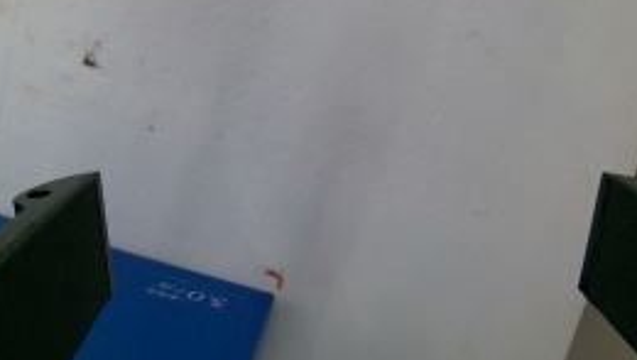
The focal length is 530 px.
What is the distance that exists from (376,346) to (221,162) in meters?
0.12

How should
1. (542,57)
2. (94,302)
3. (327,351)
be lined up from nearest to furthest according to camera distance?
(94,302) → (542,57) → (327,351)

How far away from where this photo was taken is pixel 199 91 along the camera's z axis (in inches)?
9.77

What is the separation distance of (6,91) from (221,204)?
0.12 metres

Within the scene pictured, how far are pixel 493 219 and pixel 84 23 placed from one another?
0.698 ft

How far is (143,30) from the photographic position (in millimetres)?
245

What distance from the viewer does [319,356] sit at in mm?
263

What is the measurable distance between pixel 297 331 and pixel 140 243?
89 millimetres

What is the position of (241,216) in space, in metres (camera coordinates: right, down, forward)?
(-0.037, 0.018, 0.255)

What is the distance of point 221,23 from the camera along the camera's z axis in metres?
0.24

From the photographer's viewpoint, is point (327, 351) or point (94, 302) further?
point (327, 351)

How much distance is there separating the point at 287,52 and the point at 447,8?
2.90 inches

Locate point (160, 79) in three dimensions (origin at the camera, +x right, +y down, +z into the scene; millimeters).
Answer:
(-75, -47, 248)

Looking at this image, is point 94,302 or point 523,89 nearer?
point 94,302

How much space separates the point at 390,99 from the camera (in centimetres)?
24.5

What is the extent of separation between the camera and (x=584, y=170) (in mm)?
246

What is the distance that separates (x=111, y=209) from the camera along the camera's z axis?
0.26 meters

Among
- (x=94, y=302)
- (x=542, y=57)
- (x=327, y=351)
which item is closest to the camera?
(x=94, y=302)

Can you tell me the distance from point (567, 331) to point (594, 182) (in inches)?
2.86

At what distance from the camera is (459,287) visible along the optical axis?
25.6 cm

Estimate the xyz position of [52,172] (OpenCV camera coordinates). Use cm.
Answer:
(-13.1, -0.4, 25.6)

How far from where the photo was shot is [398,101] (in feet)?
0.81
